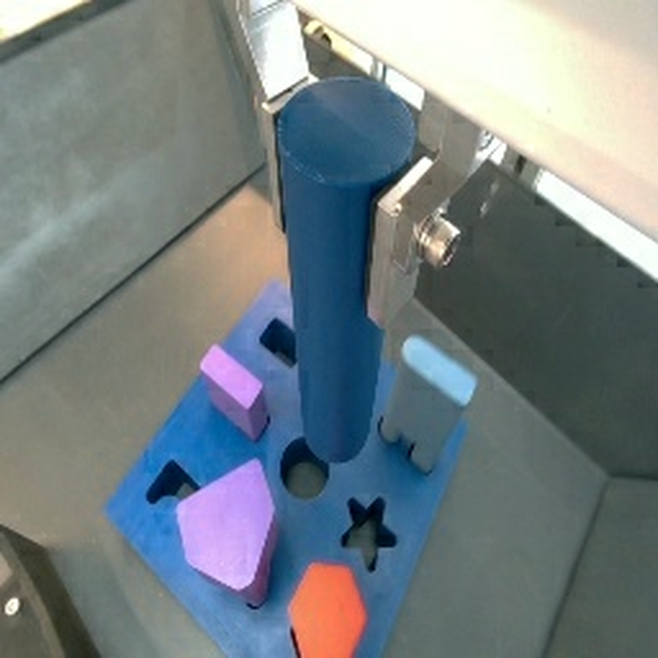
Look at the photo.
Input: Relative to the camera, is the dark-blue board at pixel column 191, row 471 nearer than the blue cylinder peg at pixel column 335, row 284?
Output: no
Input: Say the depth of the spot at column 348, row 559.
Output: I'd say 12.5 in.
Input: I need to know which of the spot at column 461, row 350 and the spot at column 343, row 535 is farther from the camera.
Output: I'd go with the spot at column 461, row 350.
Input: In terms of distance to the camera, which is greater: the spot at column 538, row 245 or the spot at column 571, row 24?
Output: Farther: the spot at column 538, row 245
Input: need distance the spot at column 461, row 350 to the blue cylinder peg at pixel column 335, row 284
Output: Estimated: 14.4 in.
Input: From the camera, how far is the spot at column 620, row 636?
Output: 12.2 in.
